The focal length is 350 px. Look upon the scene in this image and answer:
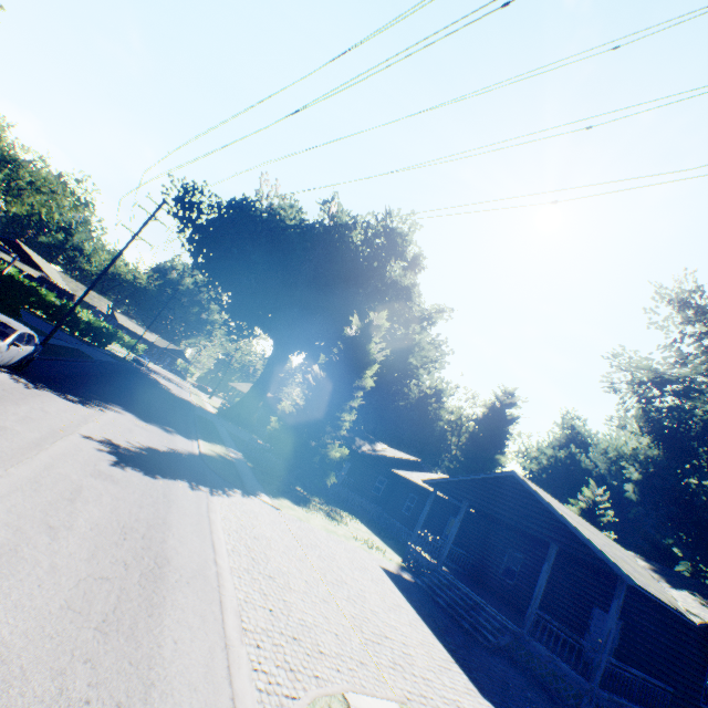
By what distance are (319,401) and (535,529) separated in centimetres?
1425

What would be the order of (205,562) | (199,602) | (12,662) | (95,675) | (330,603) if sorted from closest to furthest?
1. (12,662)
2. (95,675)
3. (199,602)
4. (205,562)
5. (330,603)

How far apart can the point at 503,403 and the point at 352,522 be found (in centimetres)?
3910

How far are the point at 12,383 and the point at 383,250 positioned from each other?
158ft

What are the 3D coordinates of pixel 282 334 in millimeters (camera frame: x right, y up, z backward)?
(-9858, 2675, -48906)

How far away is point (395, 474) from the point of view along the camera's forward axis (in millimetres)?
33625

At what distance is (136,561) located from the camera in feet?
20.3

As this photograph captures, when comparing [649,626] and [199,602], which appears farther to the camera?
[649,626]

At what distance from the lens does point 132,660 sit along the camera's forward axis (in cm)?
426

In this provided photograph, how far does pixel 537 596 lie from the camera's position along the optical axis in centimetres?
1363

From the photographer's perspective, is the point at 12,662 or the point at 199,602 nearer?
the point at 12,662

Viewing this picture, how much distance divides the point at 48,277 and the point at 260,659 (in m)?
66.3

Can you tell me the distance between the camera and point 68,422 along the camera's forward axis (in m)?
11.2

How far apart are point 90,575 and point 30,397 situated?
30.5 feet

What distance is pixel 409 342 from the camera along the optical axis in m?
49.2

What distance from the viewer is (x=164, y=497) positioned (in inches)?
381

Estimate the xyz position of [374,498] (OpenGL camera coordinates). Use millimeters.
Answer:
(1884, -13292, -32594)

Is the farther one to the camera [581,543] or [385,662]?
[581,543]

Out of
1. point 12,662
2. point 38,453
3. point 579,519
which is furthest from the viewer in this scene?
point 579,519

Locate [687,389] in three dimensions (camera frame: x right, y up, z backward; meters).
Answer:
(20.45, -2.20, -21.70)

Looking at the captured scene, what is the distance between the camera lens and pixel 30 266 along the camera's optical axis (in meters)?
51.4

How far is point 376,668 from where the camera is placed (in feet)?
23.8

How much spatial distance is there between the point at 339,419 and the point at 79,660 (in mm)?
19519
